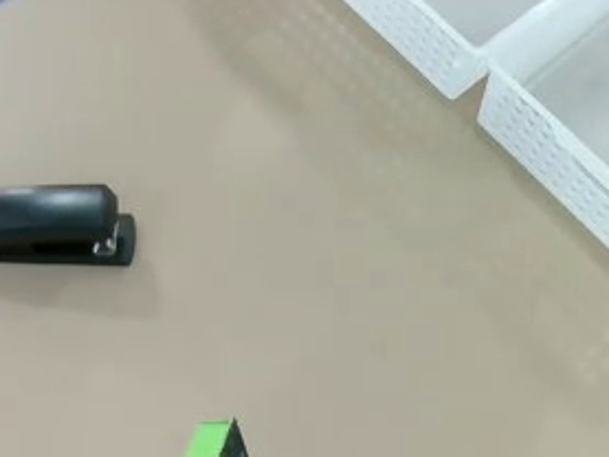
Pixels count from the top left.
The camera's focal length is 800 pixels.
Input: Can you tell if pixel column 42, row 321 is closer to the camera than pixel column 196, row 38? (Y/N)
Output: Y
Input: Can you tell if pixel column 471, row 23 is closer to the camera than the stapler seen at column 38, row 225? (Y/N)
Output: N
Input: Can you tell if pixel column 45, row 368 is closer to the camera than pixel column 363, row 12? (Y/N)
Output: Y
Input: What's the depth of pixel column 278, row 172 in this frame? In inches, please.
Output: 20.4 inches
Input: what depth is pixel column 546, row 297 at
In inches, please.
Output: 19.5 inches
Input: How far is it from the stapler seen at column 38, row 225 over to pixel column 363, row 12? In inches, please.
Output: 10.9 inches
